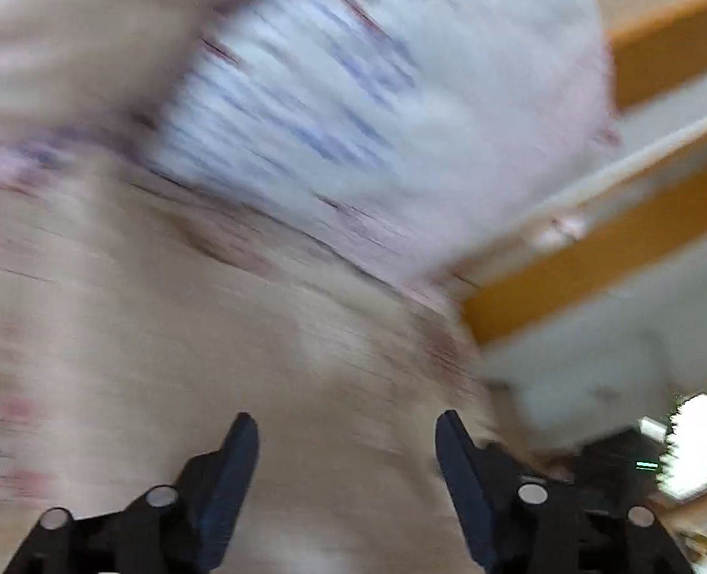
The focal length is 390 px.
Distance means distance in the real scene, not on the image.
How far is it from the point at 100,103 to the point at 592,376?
3.897 meters

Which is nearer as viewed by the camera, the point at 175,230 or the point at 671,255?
the point at 175,230

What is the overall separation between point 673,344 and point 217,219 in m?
3.756

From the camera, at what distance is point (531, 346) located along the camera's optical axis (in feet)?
8.424

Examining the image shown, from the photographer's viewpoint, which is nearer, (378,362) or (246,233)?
(246,233)

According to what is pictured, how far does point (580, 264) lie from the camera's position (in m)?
1.498

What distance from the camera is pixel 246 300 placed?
0.881 ft

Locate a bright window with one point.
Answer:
(702, 444)

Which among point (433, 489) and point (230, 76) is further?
point (433, 489)

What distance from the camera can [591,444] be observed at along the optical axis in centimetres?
27.9

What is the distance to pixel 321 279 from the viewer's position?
36.8 centimetres

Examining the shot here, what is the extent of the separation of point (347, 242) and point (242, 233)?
0.384ft

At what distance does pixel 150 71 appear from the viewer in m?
0.179

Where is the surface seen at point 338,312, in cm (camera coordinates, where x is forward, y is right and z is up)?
(36.6, -1.4, -2.4)

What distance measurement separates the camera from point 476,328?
1.722 m

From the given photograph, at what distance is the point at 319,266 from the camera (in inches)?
14.85

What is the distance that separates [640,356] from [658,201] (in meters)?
2.266

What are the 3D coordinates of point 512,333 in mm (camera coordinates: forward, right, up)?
(1624, 707, -197)
